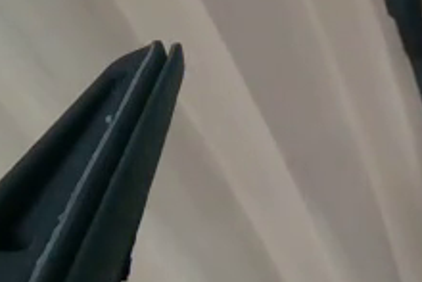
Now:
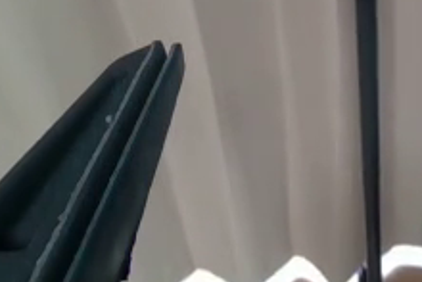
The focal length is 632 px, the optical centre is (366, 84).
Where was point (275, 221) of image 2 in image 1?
[384, 276]
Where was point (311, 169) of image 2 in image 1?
[410, 222]
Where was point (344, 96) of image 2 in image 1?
out of view
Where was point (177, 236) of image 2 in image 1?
out of view
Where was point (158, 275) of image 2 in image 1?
out of view
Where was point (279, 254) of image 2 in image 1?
out of view
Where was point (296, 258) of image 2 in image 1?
out of view
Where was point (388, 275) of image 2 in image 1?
out of view
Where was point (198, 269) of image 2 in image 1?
out of view
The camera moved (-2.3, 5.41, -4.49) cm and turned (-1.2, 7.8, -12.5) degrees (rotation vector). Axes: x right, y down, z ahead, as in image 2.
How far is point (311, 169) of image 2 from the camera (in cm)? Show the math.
In image 1: (410, 222)
Lens distortion: small
With the camera's turn undone = (410, 222) rotated by (1.2, -7.8, 12.5) degrees = (295, 206)
Shift in y = 206 - 169 = 37 px
Pixels from centre = 206 - 84 = 122 px
Depth = (focal length * move down - pixels from centre * move ahead) / shift = (632 * 5.41 - 122 * (-4.49)) / 37 = (3419.12 - (-547.78)) / 37 = 3966.9 / 37 = 107.2 cm
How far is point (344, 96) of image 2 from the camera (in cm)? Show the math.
In image 1: out of view, so can't triangulate
Estimated depth ≈ 94.0 cm
